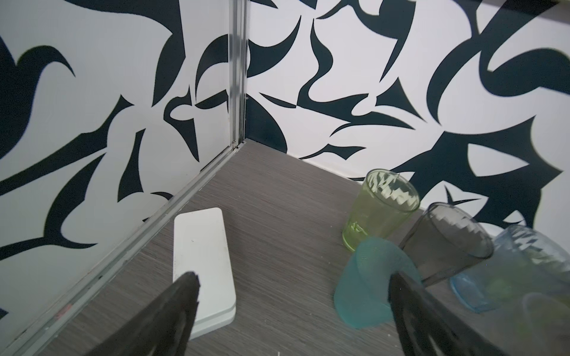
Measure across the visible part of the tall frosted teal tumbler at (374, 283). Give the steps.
Actual span: about 12.5 cm
Edges: (345, 322), (400, 249)
Span in the image = sqrt((400 - 345)^2 + (322 - 249)^2) = 91 px
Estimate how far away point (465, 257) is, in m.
0.247
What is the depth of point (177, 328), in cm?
8.0
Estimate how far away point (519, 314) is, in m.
0.209
